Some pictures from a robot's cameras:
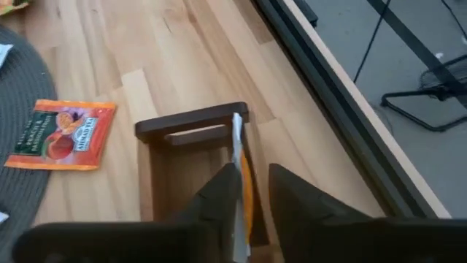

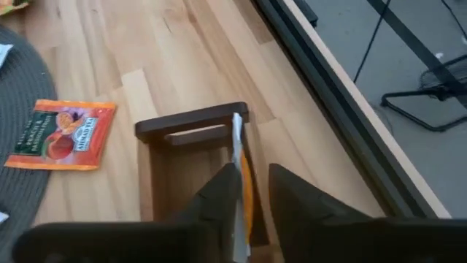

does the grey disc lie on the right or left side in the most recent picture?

left

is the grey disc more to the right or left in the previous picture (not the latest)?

left

